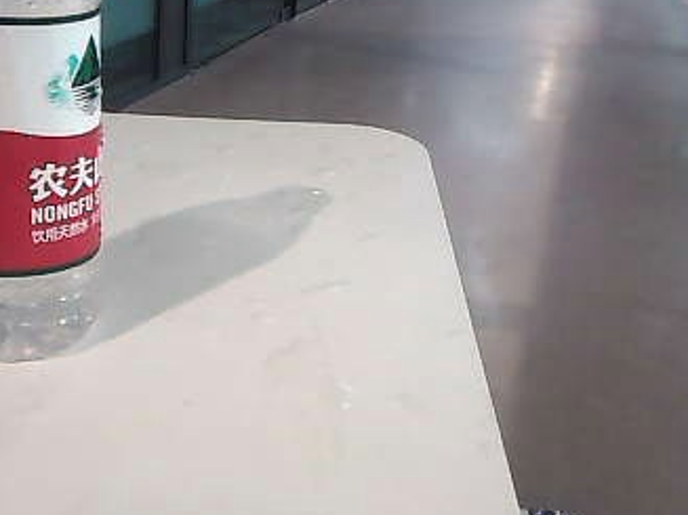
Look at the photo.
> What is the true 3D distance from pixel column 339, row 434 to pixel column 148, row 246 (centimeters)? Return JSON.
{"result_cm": 16.9}
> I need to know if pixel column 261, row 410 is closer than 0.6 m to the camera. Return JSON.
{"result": true}
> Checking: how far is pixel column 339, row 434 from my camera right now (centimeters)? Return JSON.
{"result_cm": 33.4}
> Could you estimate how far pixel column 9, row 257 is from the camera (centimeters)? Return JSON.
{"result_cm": 32.5}
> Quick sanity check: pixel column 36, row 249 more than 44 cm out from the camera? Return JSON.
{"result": false}
